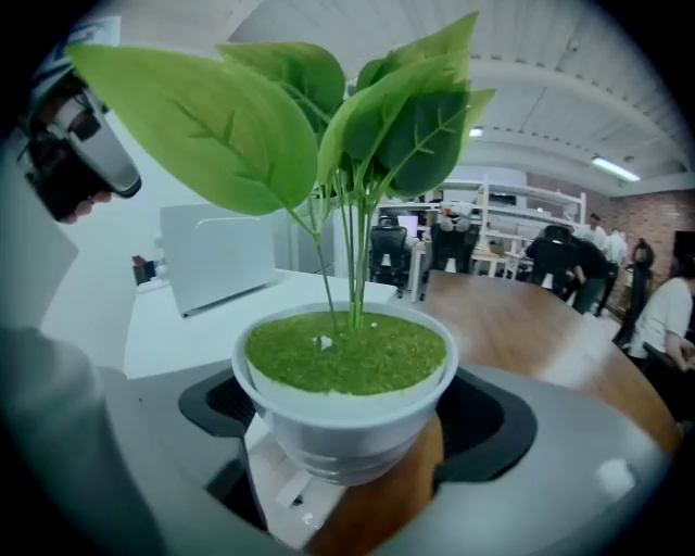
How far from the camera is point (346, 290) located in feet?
1.51

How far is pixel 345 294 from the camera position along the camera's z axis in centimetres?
43.2
